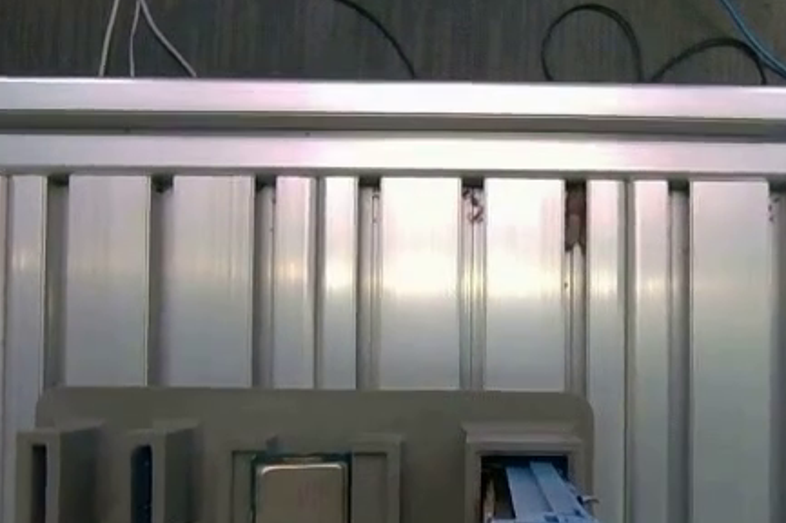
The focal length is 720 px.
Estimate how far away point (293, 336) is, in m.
0.277
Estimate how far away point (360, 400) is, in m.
0.268
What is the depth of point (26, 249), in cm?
27.6
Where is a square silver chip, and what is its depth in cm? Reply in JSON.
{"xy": [302, 494], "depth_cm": 25.8}
